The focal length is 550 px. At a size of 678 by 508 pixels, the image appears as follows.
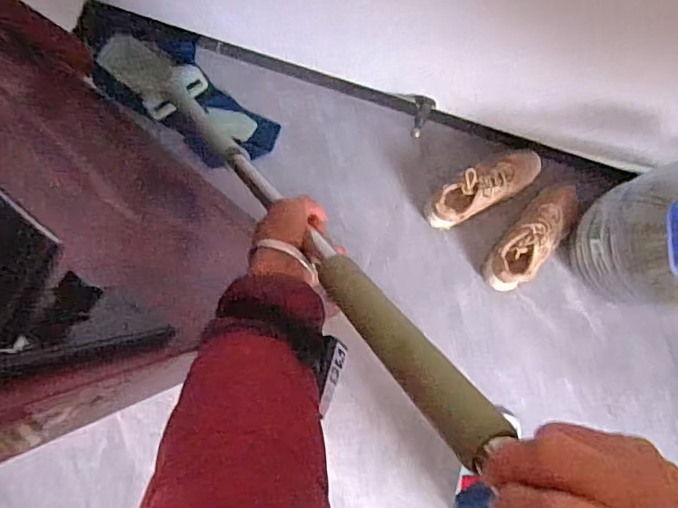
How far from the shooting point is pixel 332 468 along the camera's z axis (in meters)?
1.177

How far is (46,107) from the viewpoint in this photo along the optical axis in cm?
116.4

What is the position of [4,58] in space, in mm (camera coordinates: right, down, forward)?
(-630, -369, 1047)

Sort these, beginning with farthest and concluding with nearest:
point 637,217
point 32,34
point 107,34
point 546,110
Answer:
point 107,34 > point 32,34 > point 546,110 > point 637,217

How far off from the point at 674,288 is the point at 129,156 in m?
1.178

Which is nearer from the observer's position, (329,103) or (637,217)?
(637,217)

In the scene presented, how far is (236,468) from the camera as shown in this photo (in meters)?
0.328

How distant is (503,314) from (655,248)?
39.9 cm

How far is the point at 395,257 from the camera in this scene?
3.911 ft

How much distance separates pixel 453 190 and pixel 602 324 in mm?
416

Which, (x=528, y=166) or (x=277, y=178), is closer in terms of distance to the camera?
(x=528, y=166)

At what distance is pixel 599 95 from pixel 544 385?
1.903 ft

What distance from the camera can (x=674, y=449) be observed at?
3.463ft

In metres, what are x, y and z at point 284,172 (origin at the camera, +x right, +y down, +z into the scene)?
(-0.119, -0.179, 1.202)

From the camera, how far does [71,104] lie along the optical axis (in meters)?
1.214

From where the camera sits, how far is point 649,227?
787mm

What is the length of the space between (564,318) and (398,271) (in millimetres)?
356

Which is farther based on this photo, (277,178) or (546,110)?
(277,178)

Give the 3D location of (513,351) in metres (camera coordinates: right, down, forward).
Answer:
(0.366, 0.206, 1.135)

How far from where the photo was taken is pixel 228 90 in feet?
4.115

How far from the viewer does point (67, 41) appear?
3.851 feet

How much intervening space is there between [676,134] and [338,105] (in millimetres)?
643

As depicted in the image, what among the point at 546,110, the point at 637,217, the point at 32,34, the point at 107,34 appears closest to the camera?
the point at 637,217
